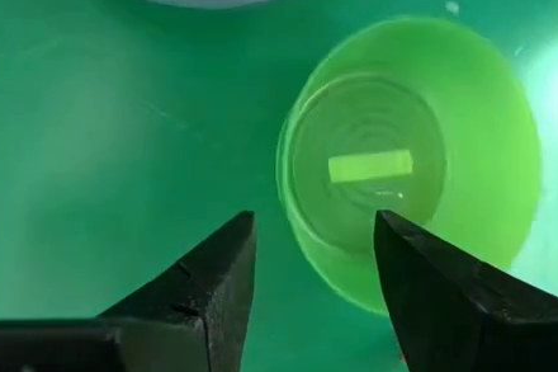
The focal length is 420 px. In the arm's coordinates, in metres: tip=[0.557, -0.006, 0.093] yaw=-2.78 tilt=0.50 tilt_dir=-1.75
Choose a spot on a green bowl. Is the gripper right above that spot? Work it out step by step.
Green bowl: pixel (410, 139)
Where the gripper would land: (261, 221)
Offset right in the picture ≈ 0.069 m
Offset up in the picture ≈ 0.037 m
Picture right, in the arm's axes = (cos(yaw), sin(yaw)) = (cos(-2.78), sin(-2.78)) = (-0.935, -0.354)
Picture up, in the arm's axes = (-sin(yaw), cos(yaw)) = (0.354, -0.935)
Move = offset right × picture right + offset up × picture up = 0.069 × (-0.935, -0.354) + 0.037 × (0.354, -0.935) = (-0.051, -0.059) m
Goal = tip + move = (0.557, -0.006) + (-0.051, -0.059) = (0.506, -0.065) m
Length of the move = √((-0.051)² + (-0.059)²) = 0.078 m
Lined up (within 0.02 m)? 0.078 ≥ 0.02, so no
